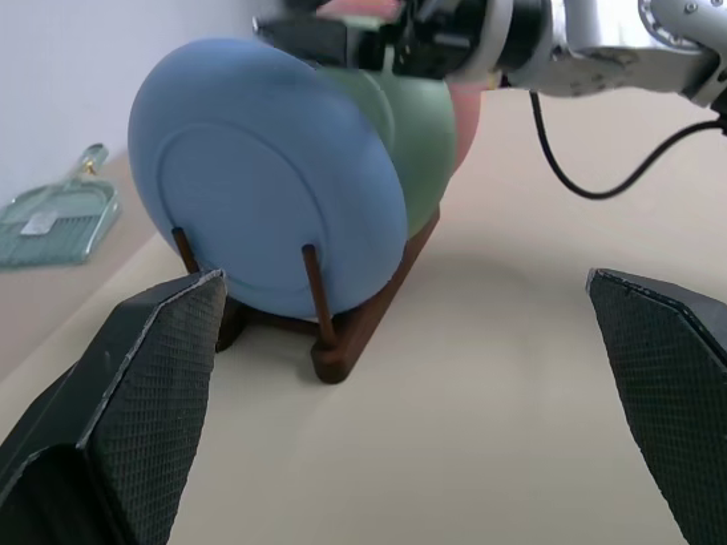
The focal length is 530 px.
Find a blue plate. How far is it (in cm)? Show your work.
Location: (254, 156)
Edges: (147, 76), (388, 280)
Size in pixels = √((388 - 147)² + (280 - 76)²) = 316 px
Physical size ≈ 17.4 cm
Distance from the camera = focal length · physical size / size in pixels = 530 · 17.4 / 316 = 29.2 cm
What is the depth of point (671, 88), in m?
0.284
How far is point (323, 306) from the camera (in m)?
0.308
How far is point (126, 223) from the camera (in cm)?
55.6
